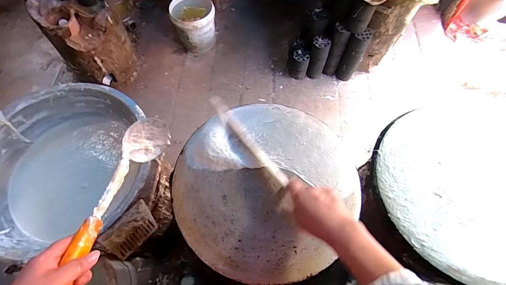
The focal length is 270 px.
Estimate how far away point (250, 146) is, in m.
0.571
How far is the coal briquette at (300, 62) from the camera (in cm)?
162.7
